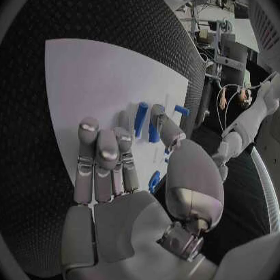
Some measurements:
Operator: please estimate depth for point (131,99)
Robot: 143 mm
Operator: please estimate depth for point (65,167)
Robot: 102 mm
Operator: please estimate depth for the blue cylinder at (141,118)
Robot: 156 mm
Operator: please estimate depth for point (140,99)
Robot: 157 mm
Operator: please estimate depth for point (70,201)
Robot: 118 mm
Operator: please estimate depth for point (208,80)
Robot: 990 mm
